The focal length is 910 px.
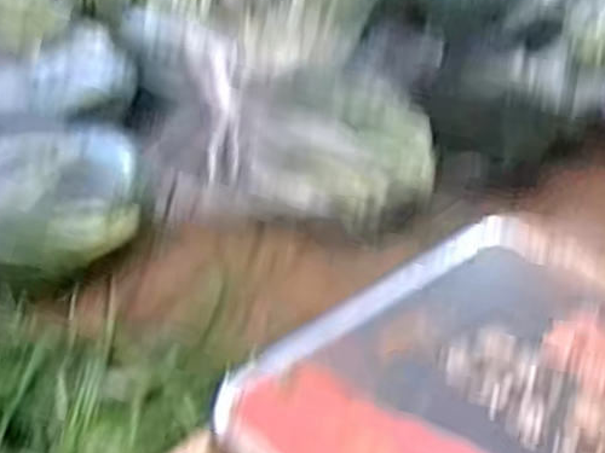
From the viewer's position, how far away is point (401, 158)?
113.2cm

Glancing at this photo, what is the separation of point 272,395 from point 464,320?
16.0 cm

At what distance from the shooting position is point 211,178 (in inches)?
44.95

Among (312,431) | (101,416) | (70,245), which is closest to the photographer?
(312,431)

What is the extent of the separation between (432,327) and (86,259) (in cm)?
48.5

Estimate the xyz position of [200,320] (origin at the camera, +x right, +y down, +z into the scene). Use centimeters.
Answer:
(-11.3, 10.4, 100.9)

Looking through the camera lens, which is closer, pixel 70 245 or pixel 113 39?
pixel 70 245

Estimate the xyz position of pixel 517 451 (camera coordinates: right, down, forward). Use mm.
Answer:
(141, 148, 602)

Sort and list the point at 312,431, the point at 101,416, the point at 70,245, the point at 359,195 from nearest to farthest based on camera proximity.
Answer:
1. the point at 312,431
2. the point at 101,416
3. the point at 70,245
4. the point at 359,195

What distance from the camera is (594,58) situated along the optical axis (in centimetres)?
126.0

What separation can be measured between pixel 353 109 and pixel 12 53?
16.23 inches

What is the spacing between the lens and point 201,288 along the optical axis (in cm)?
105.0

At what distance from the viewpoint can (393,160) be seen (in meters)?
1.126

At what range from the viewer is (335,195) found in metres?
1.118

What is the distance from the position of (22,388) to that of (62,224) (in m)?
0.201

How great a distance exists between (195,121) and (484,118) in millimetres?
366

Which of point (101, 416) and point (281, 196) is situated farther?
point (281, 196)

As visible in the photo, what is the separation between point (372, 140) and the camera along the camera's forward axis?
113.0 cm

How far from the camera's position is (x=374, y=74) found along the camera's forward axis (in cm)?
119.7

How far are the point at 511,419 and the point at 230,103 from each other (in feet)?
2.110

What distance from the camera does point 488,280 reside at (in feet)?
2.336

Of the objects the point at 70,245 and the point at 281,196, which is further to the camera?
the point at 281,196

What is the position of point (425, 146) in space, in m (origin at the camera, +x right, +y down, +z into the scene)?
(0.155, -0.101, 1.152)
